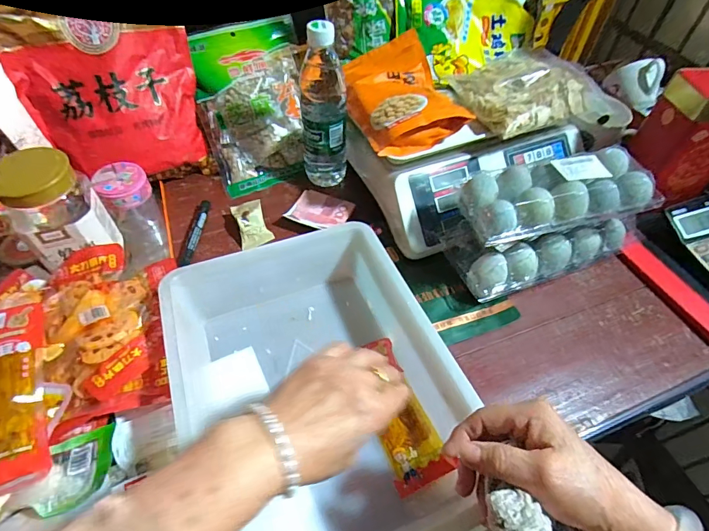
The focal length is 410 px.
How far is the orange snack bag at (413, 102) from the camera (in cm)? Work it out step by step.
Opposite edges: (367, 52), (432, 147)
Physical size parallel to the image plane ≈ 16.2 cm
Size in pixels = √((432 − 367)² + (147 − 52)²) = 115 px
Distance = focal length × physical size / size in pixels = 410 × 16.2 / 115 = 57.8 cm
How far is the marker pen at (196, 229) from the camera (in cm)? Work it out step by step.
Opposite edges: (206, 200), (182, 266)
Physical size parallel to the image plane ≈ 9.9 cm
Size in pixels = √((206 − 182)² + (266 − 200)²) = 70 px
Distance = focal length × physical size / size in pixels = 410 × 9.9 / 70 = 58.0 cm
